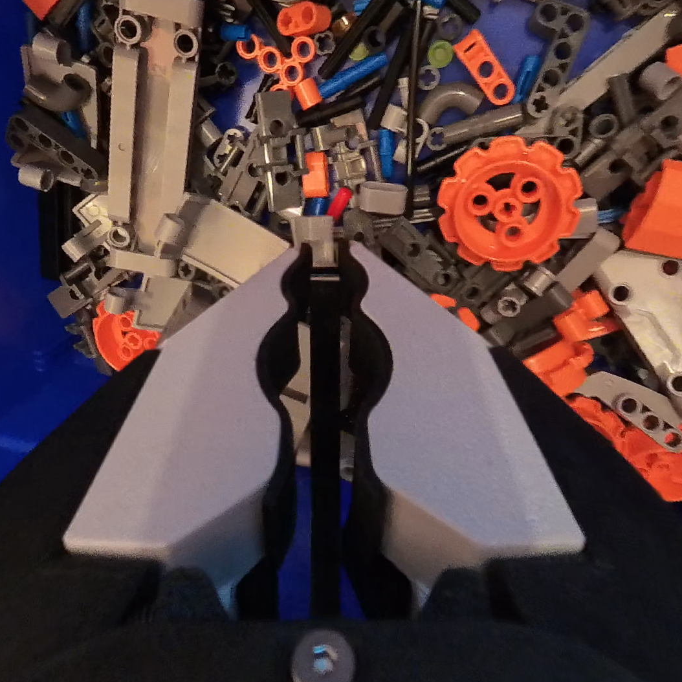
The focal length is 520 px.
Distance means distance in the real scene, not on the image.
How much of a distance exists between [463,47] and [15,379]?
19.9cm

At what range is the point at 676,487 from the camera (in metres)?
0.193

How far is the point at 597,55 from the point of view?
0.153 meters

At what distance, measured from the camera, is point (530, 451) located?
0.077 metres

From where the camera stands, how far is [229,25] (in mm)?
152

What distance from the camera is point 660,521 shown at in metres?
0.069

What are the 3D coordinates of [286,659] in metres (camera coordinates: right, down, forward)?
(-0.005, 0.030, 0.052)

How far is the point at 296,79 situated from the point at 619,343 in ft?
0.460

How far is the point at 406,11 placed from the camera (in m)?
0.148

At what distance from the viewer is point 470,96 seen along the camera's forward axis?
15.4 centimetres

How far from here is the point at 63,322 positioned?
21.6cm

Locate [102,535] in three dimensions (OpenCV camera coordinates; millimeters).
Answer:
(-30, 24, 66)

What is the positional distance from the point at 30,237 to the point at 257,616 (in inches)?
5.96

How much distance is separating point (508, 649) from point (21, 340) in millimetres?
203

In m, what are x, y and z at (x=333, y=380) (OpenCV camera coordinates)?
(-0.002, 0.009, 0.126)

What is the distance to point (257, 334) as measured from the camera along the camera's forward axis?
98mm
